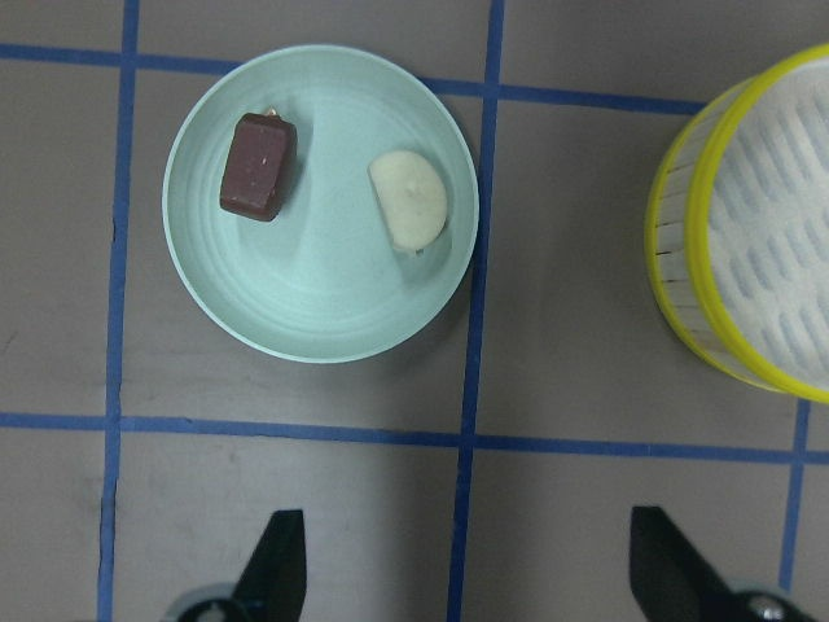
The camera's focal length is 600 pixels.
Looking through the camera, the pale-green plate at <312, 285> is about 40.5 cm away.
The estimated width of the pale-green plate at <312, 285> is 19.9 cm.
